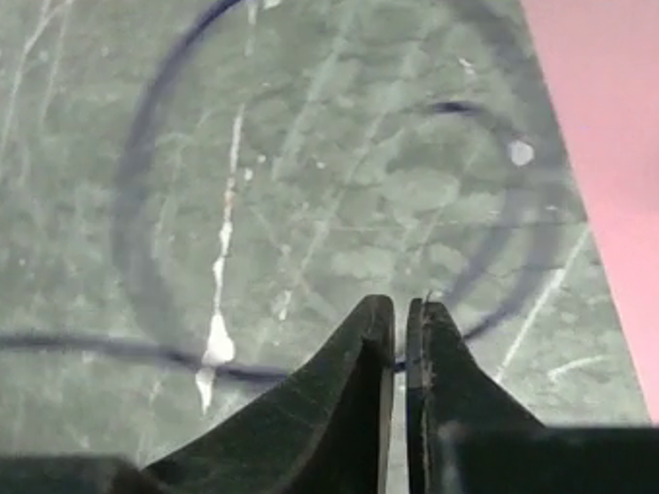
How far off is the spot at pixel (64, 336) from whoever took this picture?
39.7 cm.
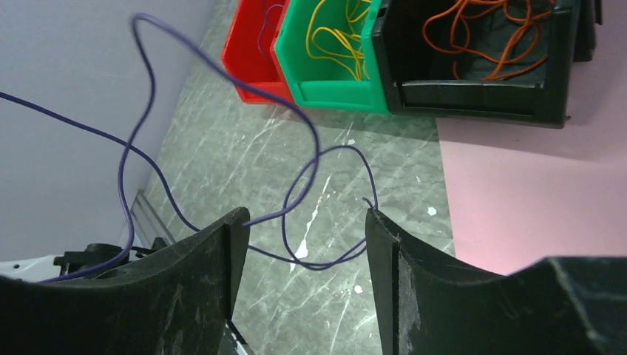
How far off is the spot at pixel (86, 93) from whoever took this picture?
60.2 cm.
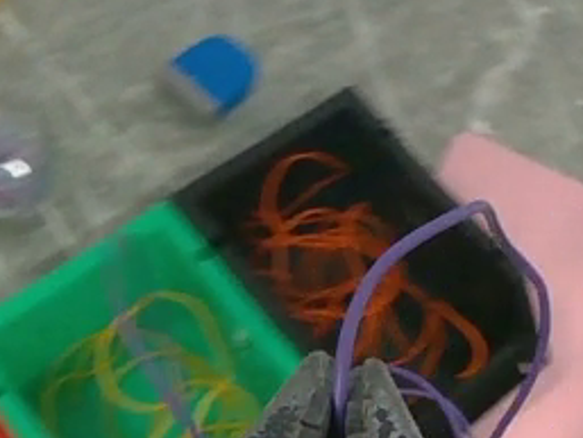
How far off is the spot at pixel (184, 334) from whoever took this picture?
53.4 cm.
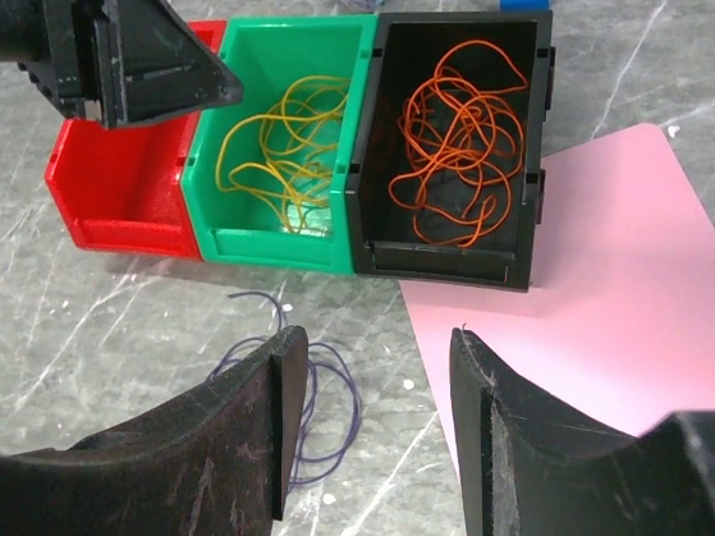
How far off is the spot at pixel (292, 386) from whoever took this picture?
12.8 cm.
